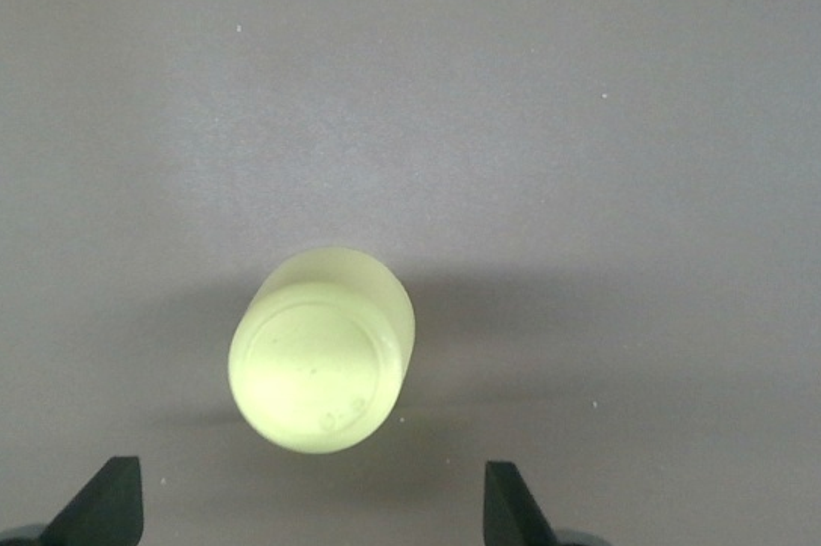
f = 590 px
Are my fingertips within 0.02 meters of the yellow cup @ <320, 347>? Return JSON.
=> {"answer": false}
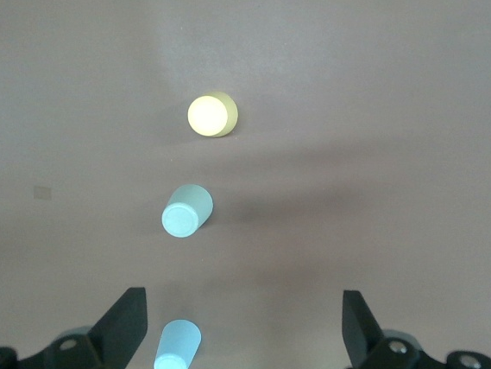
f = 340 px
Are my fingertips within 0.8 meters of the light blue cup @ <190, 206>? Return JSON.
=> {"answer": true}
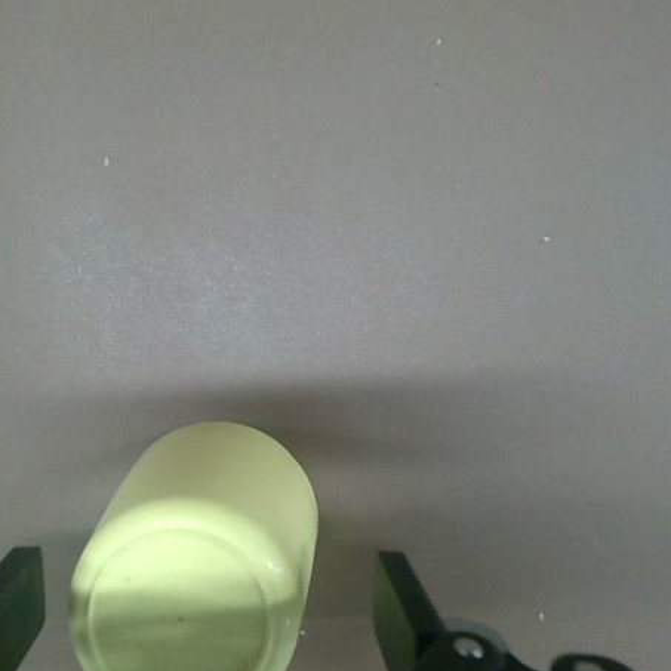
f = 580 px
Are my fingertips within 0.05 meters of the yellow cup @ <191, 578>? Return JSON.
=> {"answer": true}
